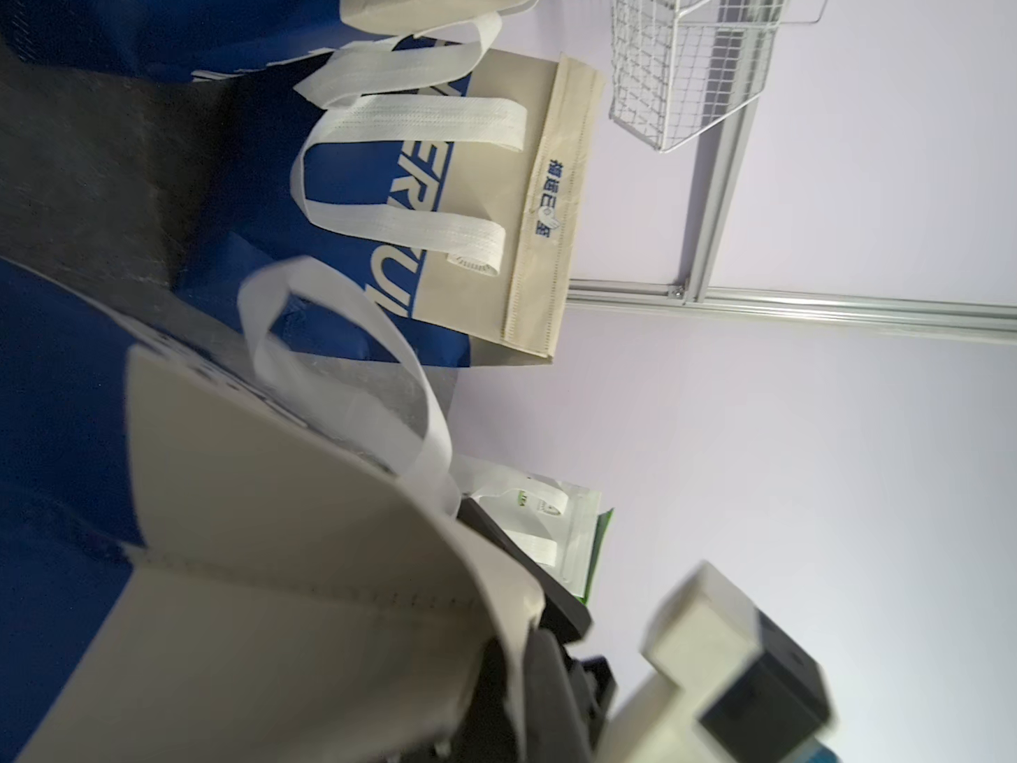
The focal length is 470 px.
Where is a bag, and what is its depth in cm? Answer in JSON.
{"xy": [442, 180], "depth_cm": 29.5}
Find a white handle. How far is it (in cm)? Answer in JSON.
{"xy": [382, 116], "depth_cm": 28.7}
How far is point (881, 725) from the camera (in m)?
0.609
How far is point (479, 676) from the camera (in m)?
0.080
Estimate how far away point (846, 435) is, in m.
0.728
